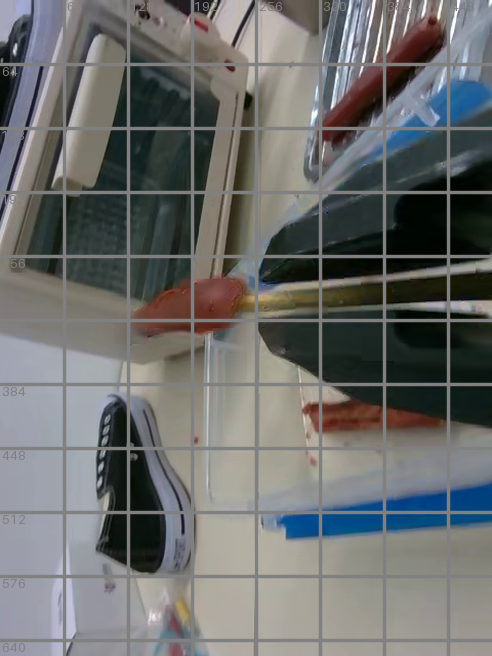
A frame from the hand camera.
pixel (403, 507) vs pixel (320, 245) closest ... pixel (320, 245)
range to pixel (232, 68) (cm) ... 41
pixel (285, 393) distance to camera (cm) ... 27
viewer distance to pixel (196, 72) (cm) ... 39
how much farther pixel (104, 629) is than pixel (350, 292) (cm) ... 30
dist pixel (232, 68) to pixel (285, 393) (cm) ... 34
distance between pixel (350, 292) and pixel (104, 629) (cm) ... 44
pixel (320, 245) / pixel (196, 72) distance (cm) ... 40
